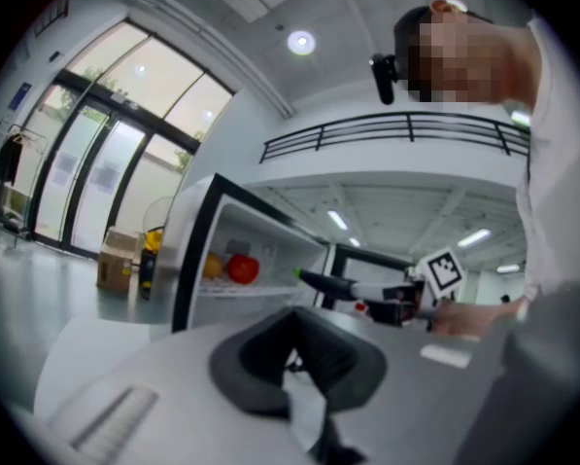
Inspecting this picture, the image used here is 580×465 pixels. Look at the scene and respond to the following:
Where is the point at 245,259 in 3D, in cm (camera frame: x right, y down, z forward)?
(-10.7, 6.4, 33.9)

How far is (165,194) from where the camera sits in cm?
203.7

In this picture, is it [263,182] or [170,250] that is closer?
[170,250]

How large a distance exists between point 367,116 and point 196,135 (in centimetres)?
308.6

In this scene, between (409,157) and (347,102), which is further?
(347,102)

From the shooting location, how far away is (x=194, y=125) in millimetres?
2137

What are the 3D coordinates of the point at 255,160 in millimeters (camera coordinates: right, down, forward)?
(-784, -1627, 3048)

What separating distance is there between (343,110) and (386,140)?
1.288m

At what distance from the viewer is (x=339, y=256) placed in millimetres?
431

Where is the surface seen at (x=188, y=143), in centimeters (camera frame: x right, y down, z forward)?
(-184.7, -163.2, 213.0)

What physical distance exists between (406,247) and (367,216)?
260.0 centimetres

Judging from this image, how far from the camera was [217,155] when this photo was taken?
7.929ft

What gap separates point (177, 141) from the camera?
1.971m

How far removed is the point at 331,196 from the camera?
2.954m

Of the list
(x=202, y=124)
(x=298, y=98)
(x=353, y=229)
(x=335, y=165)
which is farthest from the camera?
(x=353, y=229)

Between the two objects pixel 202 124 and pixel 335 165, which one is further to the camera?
pixel 202 124

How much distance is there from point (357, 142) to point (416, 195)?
4.368 ft

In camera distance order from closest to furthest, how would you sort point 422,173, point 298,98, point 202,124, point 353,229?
point 422,173, point 202,124, point 298,98, point 353,229

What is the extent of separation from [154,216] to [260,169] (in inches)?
81.25

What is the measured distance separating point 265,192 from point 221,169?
1.146 metres

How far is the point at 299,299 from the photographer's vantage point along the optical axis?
1.506ft

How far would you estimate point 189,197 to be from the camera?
240mm

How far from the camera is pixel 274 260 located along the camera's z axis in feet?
1.860
